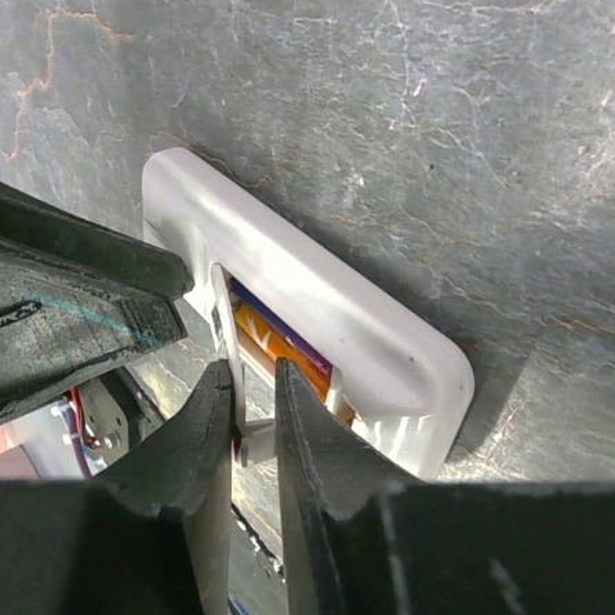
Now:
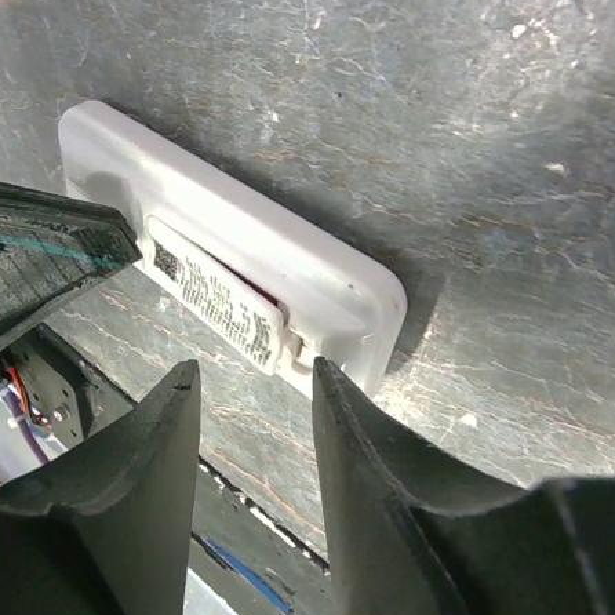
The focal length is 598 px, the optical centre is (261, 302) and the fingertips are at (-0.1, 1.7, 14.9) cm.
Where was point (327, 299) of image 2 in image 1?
[384, 370]
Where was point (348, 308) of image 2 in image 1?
[405, 382]
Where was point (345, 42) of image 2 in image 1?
[444, 112]
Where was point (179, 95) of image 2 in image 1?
[267, 147]
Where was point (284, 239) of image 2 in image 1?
[350, 303]
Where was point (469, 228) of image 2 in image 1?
[560, 329]
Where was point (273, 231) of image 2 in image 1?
[340, 294]
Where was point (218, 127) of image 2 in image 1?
[301, 183]
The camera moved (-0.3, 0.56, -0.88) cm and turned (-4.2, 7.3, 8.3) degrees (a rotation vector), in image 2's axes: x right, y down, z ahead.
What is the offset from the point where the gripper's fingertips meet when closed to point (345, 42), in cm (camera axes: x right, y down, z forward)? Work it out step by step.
Match in image 1: (444, 112)
Lens distortion: small, but the point shifts too little to triangulate reliably
Estimated depth ≈ 13.0 cm
Right of the camera = (x - centre x) × depth / focal length = (345 - 261) × 13.0 / 598 = 1.8 cm
Down from the camera = (y - centre y) × depth / focal length = (42 - 302) × 13.0 / 598 = -5.7 cm
From the fingertips = (right, down, depth) - fingertips = (1.8, -5.7, 13.0) - (-0.1, 1.7, 14.9) = (1.9, -7.4, -1.9) cm
Between the fingers? no
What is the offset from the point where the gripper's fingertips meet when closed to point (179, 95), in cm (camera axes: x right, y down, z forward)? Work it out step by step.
Match in image 1: (267, 147)
Lens distortion: small
Corrected for the turn = (267, 147) rotated by (4.2, -7.3, -8.3) degrees = (163, 104)
Parallax in x = 163 - 179 = -16 px
Pixels from centre = 163 - 261 = -98 px
Depth = (focal length × move right - pixels from centre × move ahead) / parallax = (598 × (-0.3) - (-98) × (-0.88)) / (-16) = (-179.4 - 86.24) / (-16) = -265.64 / (-16) = 16.6 cm
Right of the camera = (x - centre x) × depth / focal length = (179 - 261) × 16.6 / 598 = -2.3 cm
Down from the camera = (y - centre y) × depth / focal length = (95 - 302) × 16.6 / 598 = -5.7 cm
From the fingertips = (right, down, depth) - fingertips = (-2.3, -5.7, 16.6) - (-0.1, 1.7, 14.9) = (-2.2, -7.4, 1.7) cm
Between the fingers? no
